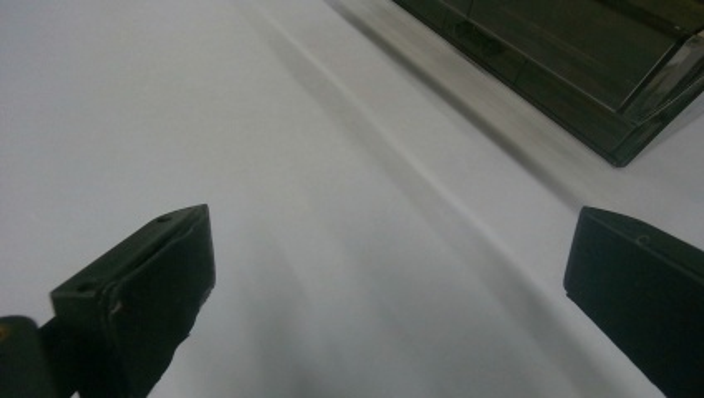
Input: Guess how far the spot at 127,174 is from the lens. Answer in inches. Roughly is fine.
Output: 7
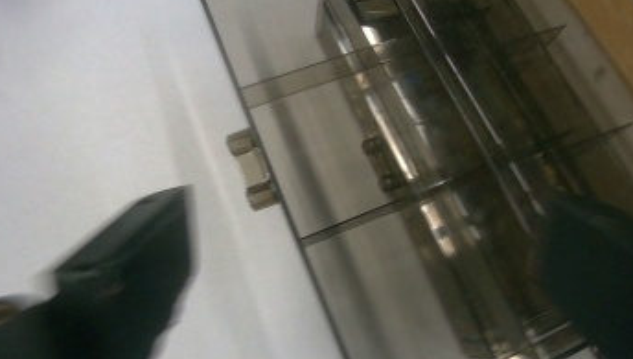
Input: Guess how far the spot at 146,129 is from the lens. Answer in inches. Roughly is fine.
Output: 10
